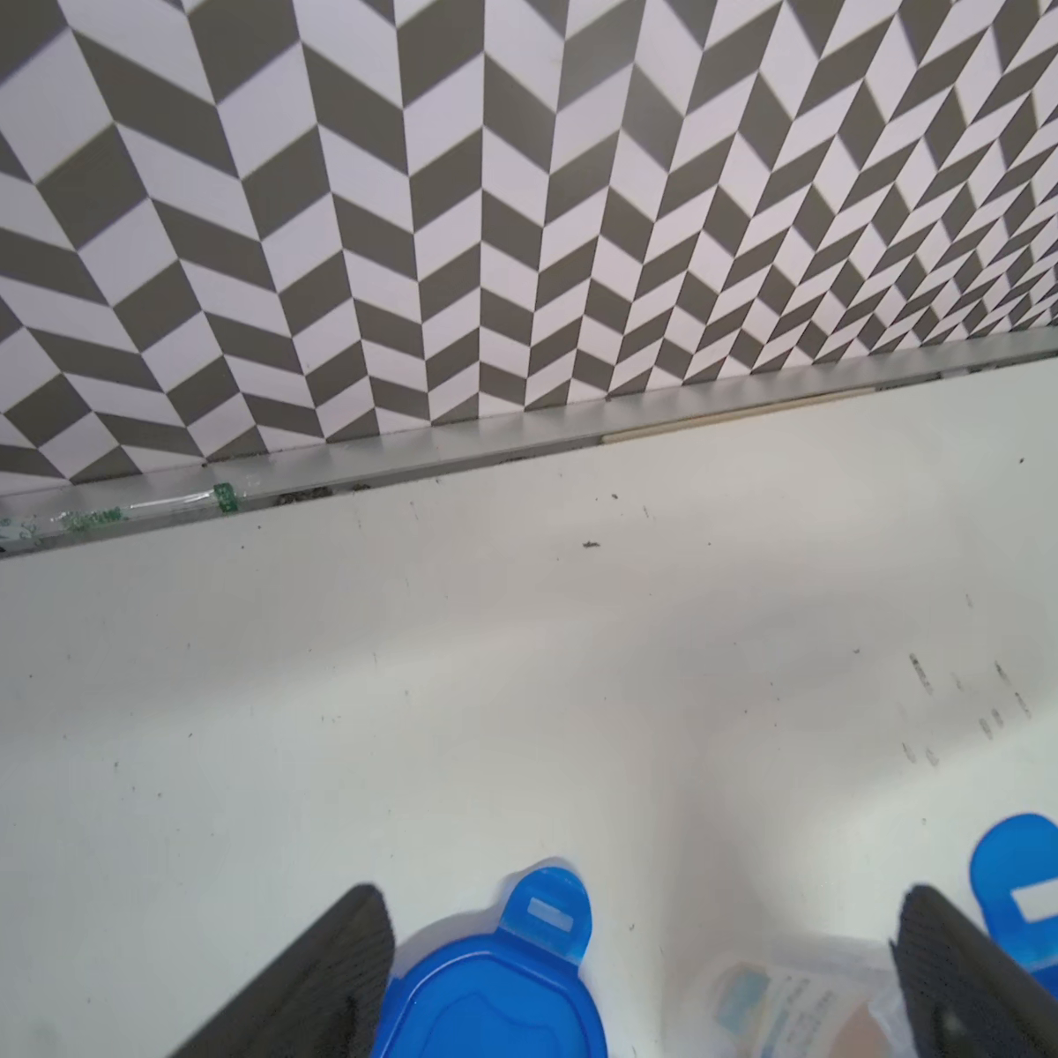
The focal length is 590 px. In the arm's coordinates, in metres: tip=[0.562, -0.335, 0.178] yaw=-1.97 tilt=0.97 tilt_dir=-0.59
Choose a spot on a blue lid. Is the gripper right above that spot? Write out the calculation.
Blue lid: at (496, 997)
Spot straight below the gripper: (515, 898)
Gap right in the picture ≈ -0.005 m
Gap up in the picture ≈ -0.029 m
Picture right, in the arm's axes = (cos(yaw), sin(yaw)) = (cos(-1.97), sin(-1.97)) = (-0.389, -0.921)
Picture up, in the arm's axes = (-sin(yaw), cos(yaw)) = (0.921, -0.389)
Move = gap right * picture right + gap up * picture up = -0.005 * (-0.389, -0.921) + (-0.029) * (0.921, -0.389) = (-0.025, 0.016) m
Target = tip + move = (0.562, -0.335) + (-0.025, 0.016) = (0.537, -0.319) m
Distance to move = sqrt((-0.025)^2 + 0.016^2) = 0.030 m
Lined up (within 0.02 m)? 0.030 >= 0.02, so no
